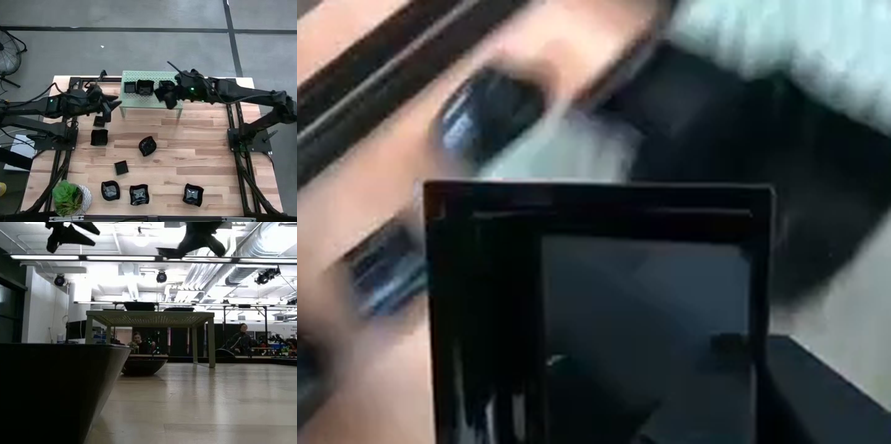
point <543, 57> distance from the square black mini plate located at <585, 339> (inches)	19.5
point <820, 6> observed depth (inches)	14.1
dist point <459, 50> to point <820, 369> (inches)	22.9
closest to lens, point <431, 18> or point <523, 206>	point <523, 206>
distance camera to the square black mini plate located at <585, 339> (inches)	5.2
